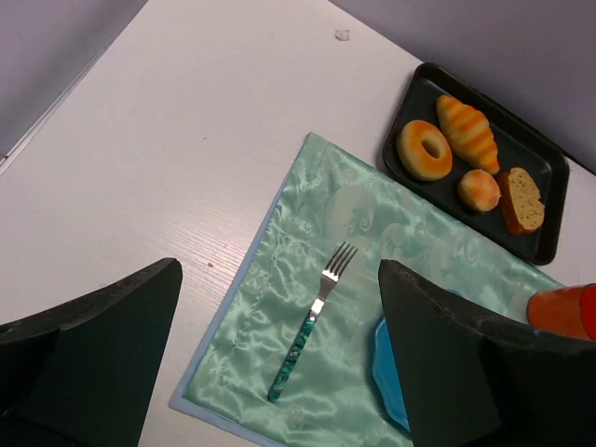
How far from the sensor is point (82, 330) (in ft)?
0.265

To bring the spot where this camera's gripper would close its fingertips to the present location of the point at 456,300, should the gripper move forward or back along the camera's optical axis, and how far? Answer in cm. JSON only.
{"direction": "back", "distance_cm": 5.1}

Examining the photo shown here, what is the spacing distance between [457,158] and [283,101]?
0.308 meters

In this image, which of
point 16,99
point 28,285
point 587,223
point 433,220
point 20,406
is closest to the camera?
point 20,406

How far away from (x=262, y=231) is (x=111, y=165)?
0.202 metres

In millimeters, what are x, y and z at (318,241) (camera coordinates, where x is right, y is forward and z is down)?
(36, 493, 20)

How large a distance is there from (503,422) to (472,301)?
1.750ft

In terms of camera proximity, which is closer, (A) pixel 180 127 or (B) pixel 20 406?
(B) pixel 20 406

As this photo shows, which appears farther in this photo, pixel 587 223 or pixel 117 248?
pixel 587 223

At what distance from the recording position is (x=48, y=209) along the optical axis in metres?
0.411

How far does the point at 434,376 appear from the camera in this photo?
0.312 ft

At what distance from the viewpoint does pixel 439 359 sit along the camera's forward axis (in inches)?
3.63

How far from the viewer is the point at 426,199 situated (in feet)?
1.841

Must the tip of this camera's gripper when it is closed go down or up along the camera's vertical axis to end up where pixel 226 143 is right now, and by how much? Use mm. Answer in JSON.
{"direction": "up", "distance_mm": 129}

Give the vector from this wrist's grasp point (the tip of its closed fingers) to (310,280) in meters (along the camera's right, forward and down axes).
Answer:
(0.031, 0.326, 0.053)

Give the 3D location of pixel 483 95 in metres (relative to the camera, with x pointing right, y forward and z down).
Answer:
(0.342, 0.642, -0.233)

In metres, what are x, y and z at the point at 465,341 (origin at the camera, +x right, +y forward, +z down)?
(0.038, 0.078, 0.025)

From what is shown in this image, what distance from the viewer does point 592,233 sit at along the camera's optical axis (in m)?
0.658

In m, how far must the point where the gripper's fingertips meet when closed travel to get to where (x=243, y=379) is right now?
0.319

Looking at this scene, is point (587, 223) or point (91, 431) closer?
point (91, 431)

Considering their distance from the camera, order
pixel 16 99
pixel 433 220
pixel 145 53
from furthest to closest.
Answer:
pixel 433 220 → pixel 145 53 → pixel 16 99

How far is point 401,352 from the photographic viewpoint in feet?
0.400

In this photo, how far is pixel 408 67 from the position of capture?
24.87 inches

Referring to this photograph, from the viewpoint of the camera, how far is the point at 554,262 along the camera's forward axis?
61.3 cm

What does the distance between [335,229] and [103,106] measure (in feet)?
1.116

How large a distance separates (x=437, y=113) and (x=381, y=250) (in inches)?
10.91

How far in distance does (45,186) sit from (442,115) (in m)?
0.584
